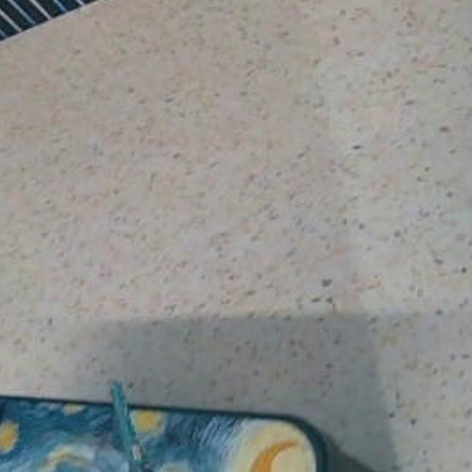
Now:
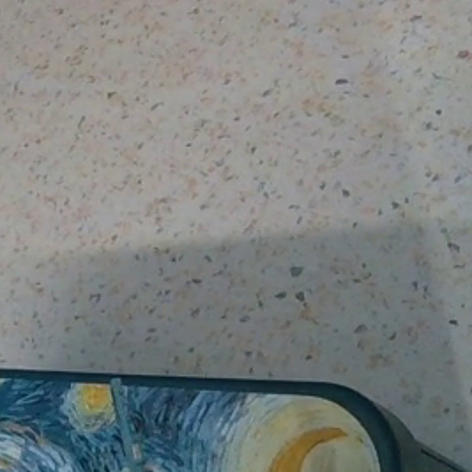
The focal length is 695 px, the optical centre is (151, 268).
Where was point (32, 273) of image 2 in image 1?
[116, 292]
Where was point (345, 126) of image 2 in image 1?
[360, 179]
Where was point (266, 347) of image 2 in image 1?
[305, 337]
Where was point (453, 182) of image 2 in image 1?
[437, 218]
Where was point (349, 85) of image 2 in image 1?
[362, 150]
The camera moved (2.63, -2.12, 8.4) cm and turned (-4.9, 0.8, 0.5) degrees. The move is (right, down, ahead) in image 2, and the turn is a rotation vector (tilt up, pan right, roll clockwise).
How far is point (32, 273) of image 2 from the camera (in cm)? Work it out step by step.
Match in image 1: (116, 292)
Lens distortion: small
With the camera's turn undone = (116, 292) rotated by (4.9, -0.8, -0.5) degrees = (106, 233)
Disparity in x = 106 - 32 = 74 px
Pixels from centre = 106 - 151 = -45 px
Depth = (focal length * move right - pixels from centre * move ahead) / disparity = (695 * 2.63 - (-45) * 8.4) / 74 = (1827.85 - (-378)) / 74 = 2205.85 / 74 = 29.8 cm
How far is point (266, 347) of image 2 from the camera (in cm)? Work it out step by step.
Match in image 1: (305, 337)
Lens distortion: small
With the camera's turn undone = (305, 337) rotated by (4.9, -0.8, -0.5) degrees = (294, 276)
Disparity in y = 276 - 347 = -71 px
Pixels from centre = 276 - 268 = 8 px
Depth = (focal length * move down - pixels from centre * move ahead) / disparity = (695 * (-2.12) - 8 * 8.4) / (-71) = (-1473.4 - 67.2) / (-71) = -1540.6 / (-71) = 21.7 cm
